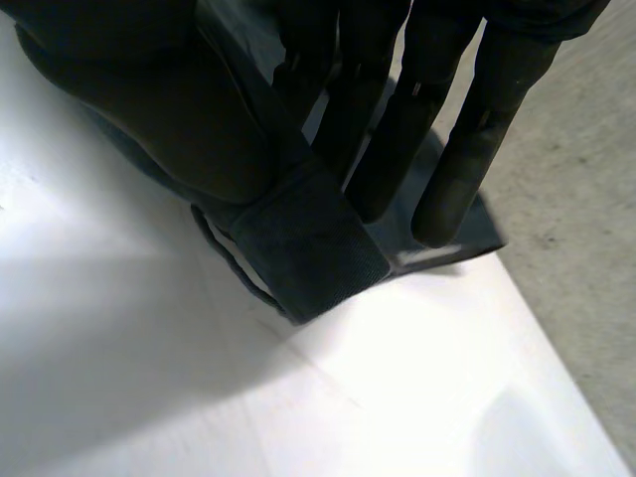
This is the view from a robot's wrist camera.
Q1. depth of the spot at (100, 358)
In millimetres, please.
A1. 146mm.

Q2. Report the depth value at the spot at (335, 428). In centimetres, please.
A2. That's 20.1cm.

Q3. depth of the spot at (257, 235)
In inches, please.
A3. I'd say 4.2in.

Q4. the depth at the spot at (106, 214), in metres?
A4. I'd estimate 0.181m.

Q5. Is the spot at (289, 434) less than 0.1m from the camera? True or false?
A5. false

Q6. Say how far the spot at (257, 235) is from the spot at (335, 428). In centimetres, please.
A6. ~14.0cm

